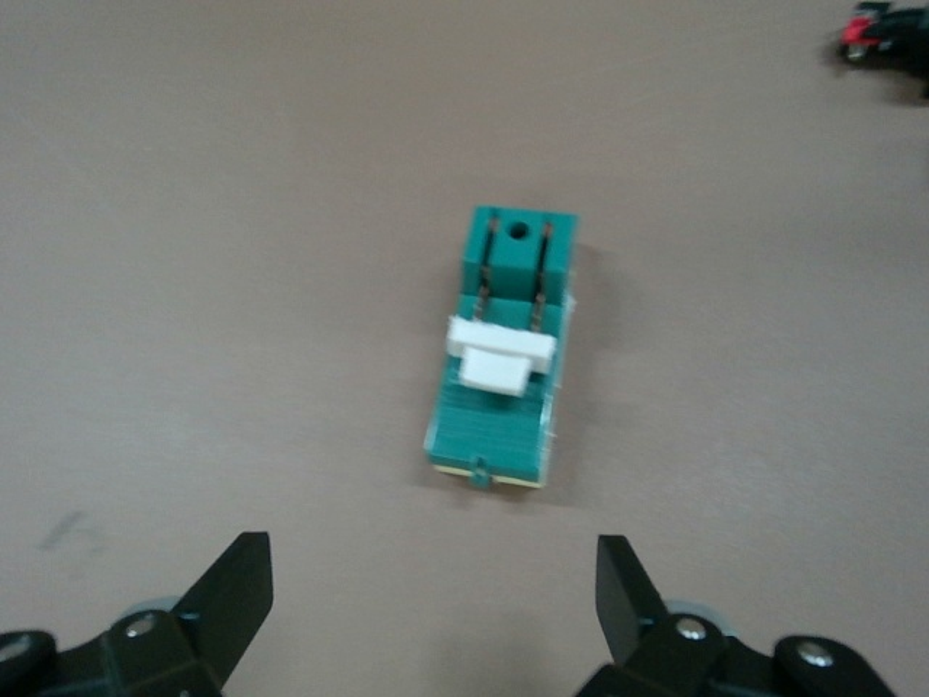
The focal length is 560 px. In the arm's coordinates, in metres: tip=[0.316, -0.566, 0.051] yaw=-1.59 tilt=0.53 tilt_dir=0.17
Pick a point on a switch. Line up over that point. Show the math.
Switch: at (500, 363)
Going straight down, the gripper lands at: (459, 578)
Offset right in the image: about 0.021 m
Offset up in the image: about 0.069 m
Image right, in the arm's axes = (cos(yaw), sin(yaw)) = (cos(-1.59), sin(-1.59)) = (-0.019, -1.000)
Image up, in the arm's axes = (-sin(yaw), cos(yaw)) = (1.000, -0.019)
Move = offset right * image right + offset up * image up = 0.021 * (-0.019, -1.000) + 0.069 * (1.000, -0.019) = (0.069, -0.022) m
Goal = tip + move = (0.316, -0.566) + (0.069, -0.022) = (0.385, -0.588) m
Distance to move = sqrt(0.069^2 + (-0.022)^2) = 0.072 m
Lined up before moving (within 0.02 m)? 0.072 >= 0.02, so no
